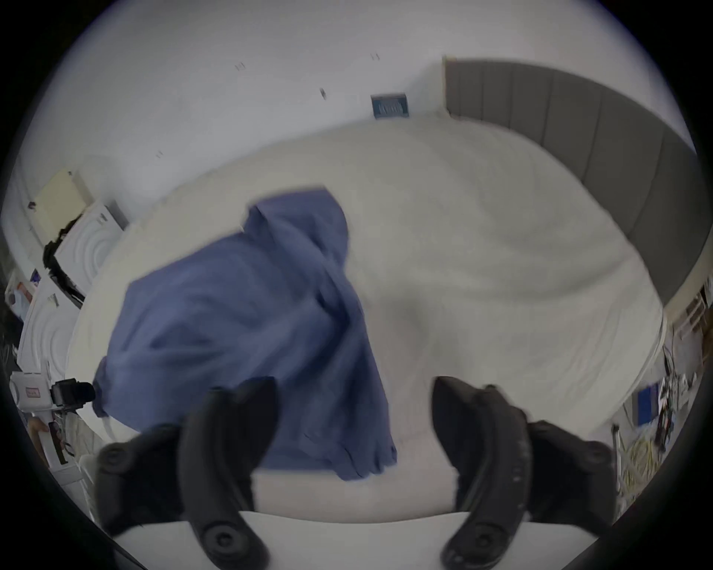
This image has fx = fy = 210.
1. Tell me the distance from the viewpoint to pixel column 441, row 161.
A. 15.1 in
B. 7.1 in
A. 15.1 in
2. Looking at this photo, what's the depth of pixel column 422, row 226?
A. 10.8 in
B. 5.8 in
A. 10.8 in
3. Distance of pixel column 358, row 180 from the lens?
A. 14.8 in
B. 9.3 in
A. 14.8 in
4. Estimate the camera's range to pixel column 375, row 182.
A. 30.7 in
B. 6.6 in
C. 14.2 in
C. 14.2 in
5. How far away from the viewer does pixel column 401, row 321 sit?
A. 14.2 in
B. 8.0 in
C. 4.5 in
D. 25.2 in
B. 8.0 in
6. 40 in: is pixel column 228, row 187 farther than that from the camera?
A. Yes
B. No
B. No
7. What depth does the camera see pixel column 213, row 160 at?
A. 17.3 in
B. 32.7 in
B. 32.7 in
